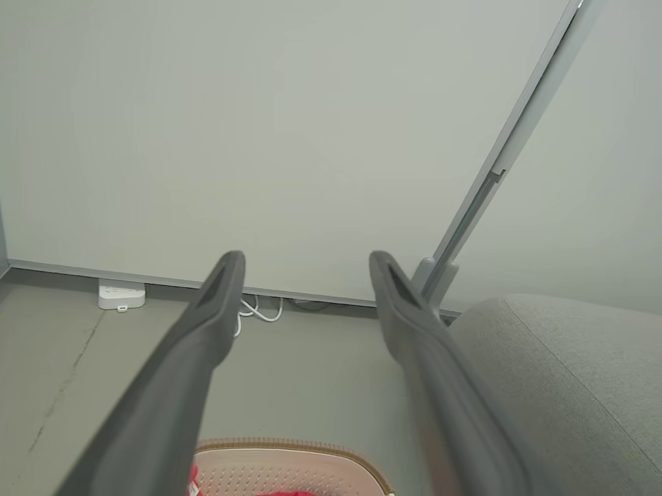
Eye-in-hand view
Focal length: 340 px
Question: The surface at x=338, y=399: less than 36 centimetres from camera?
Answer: nope

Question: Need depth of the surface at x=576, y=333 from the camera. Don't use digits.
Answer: fifty-two centimetres

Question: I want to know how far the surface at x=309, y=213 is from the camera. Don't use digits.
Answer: seventy-five centimetres

